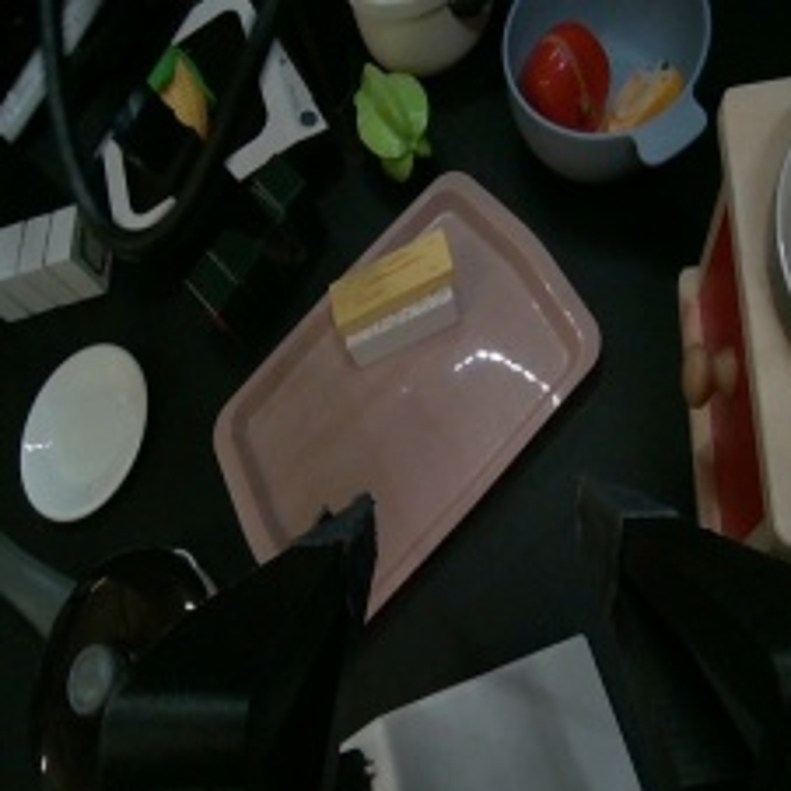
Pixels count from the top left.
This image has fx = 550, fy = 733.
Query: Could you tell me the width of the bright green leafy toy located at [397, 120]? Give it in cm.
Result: 4.8cm
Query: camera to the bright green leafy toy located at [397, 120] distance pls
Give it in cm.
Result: 35.6cm
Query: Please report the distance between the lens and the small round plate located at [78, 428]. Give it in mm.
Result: 383mm
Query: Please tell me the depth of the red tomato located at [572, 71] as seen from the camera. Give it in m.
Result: 0.320m
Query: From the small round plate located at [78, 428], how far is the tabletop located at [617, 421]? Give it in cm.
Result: 36.3cm
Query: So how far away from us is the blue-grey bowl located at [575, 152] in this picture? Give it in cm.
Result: 31.1cm
